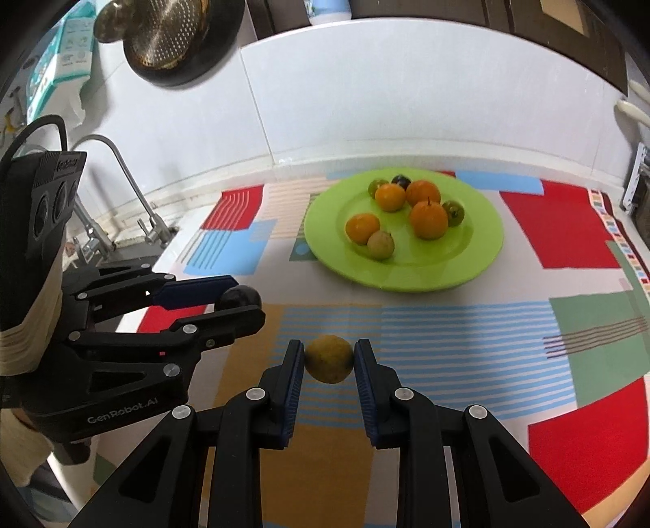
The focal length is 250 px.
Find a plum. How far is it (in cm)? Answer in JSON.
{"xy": [242, 297], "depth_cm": 14.6}
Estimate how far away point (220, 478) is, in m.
0.041
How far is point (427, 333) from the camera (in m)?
0.180
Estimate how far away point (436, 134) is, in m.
0.289
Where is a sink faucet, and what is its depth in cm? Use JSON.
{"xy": [137, 189], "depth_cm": 31.0}
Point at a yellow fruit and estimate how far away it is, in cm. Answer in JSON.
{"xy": [329, 359], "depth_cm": 11.4}
